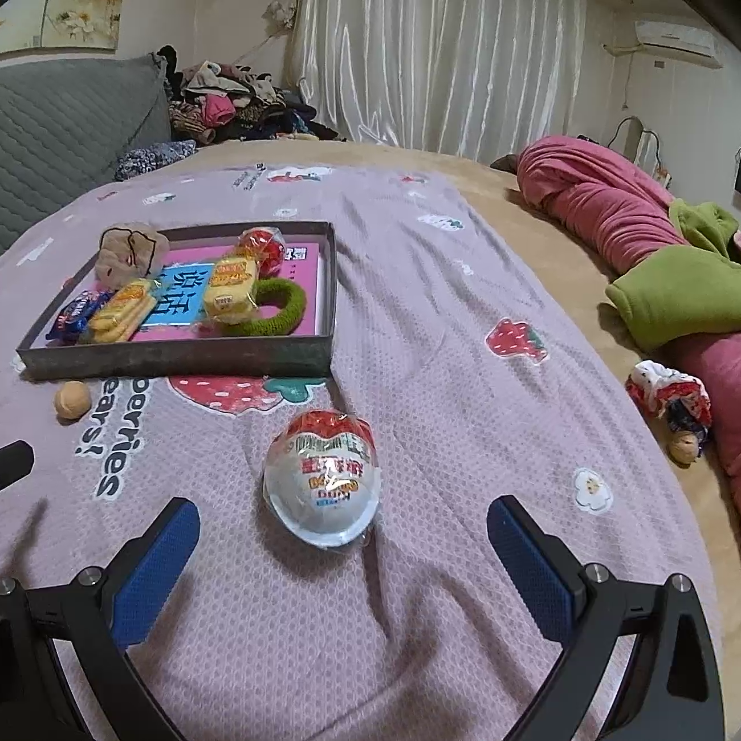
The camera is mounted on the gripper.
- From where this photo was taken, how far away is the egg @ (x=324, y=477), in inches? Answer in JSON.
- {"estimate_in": 5}
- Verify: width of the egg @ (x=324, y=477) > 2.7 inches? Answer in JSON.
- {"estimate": false}
